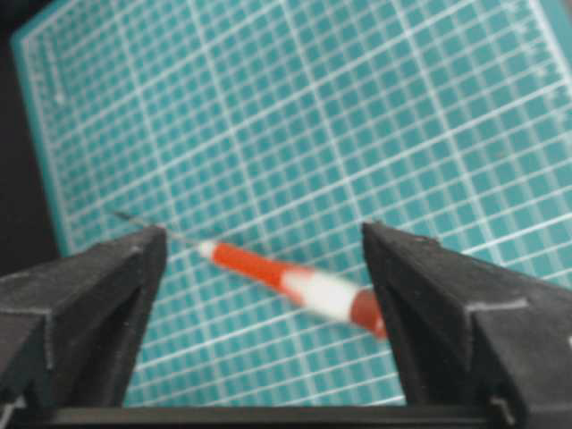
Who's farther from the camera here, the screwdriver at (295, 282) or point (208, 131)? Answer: Point (208, 131), I'd say.
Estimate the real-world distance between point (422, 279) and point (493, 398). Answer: approx 3.3 centimeters
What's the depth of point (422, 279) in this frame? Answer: I'd say 12.1 centimeters.
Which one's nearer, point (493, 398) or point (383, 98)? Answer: That's point (493, 398).
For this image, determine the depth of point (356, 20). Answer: Estimated at 27.4 centimeters.
